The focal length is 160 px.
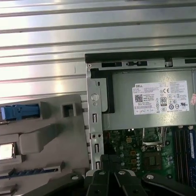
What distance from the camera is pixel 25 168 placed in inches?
14.14

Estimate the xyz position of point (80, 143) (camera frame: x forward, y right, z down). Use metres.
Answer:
(0.367, -0.039, 0.103)

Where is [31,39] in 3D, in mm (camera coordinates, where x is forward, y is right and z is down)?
(384, -158, -140)

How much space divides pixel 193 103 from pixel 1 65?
0.402 m

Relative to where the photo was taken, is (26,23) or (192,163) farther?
(26,23)

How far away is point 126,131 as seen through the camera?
0.355 meters

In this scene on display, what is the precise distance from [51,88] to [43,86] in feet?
0.058

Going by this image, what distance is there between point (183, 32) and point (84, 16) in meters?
0.244

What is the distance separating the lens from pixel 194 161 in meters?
0.332

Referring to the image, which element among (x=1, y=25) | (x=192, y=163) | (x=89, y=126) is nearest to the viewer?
(x=89, y=126)

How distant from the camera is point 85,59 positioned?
20.8 cm

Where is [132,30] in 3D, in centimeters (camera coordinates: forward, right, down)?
(39.0, 8.4, -16.3)

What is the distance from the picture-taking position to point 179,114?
220 millimetres

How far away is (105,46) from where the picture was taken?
0.387 meters

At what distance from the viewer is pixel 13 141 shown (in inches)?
13.94

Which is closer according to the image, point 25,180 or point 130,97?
point 130,97

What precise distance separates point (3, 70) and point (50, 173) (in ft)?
0.847

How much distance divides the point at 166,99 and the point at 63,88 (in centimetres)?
23.7

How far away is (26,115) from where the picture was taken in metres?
0.276

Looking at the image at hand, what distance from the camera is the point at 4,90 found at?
0.377 meters

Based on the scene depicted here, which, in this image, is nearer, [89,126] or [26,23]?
[89,126]

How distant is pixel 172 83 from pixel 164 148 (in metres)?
0.195

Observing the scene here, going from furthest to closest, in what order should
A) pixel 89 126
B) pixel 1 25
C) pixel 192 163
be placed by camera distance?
pixel 1 25
pixel 192 163
pixel 89 126
